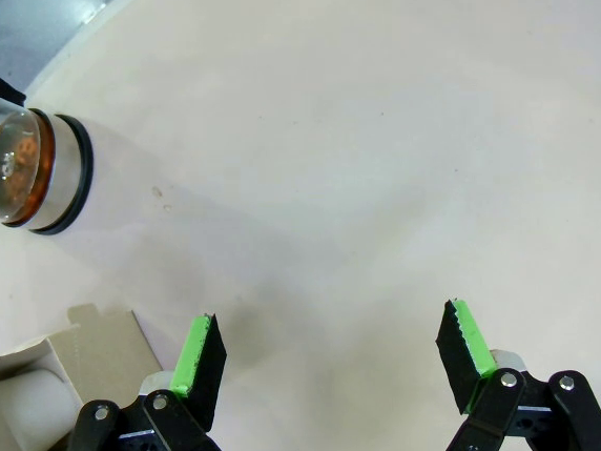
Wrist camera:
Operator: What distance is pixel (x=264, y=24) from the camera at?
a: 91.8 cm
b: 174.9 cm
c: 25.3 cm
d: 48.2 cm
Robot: c
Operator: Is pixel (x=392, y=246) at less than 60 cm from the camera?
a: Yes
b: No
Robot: a
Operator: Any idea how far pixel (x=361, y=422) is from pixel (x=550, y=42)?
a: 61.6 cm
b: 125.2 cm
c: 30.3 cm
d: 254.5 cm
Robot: c
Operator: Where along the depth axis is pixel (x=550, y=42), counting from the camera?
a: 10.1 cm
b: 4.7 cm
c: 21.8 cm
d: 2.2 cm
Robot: c
